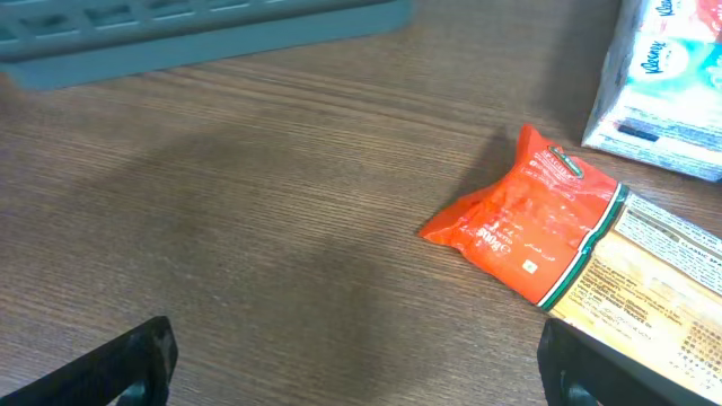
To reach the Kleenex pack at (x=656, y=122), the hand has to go right.
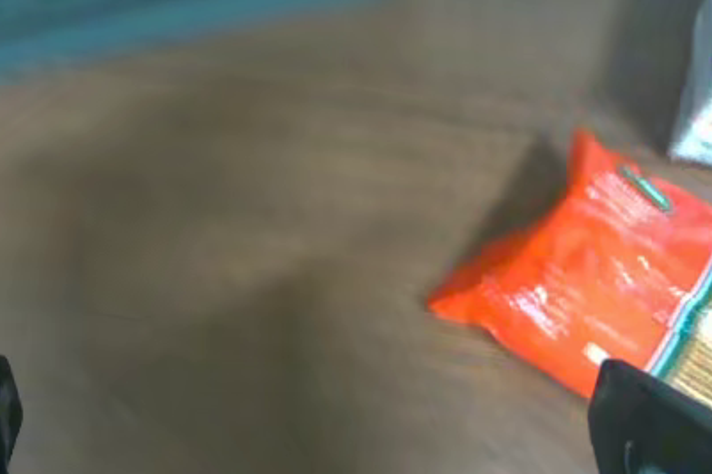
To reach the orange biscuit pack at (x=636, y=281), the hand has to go right.
